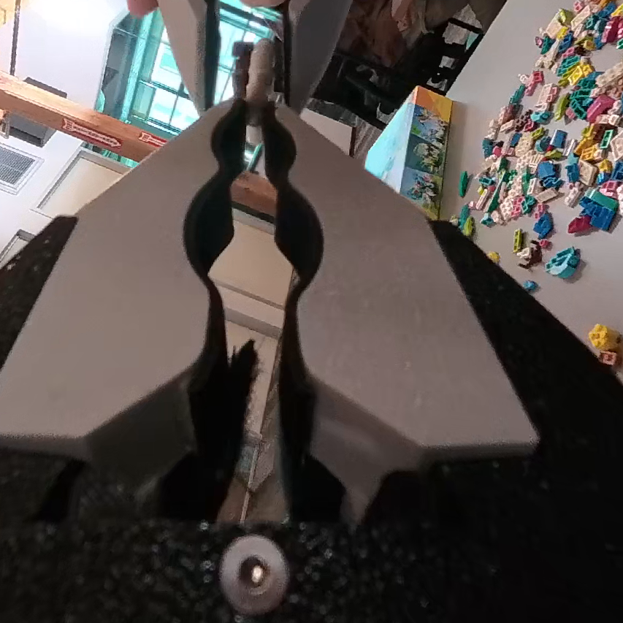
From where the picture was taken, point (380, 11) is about 208 cm away.
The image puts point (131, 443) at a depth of 7 cm.
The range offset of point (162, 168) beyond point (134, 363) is 3 cm.
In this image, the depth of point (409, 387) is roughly 8 cm.
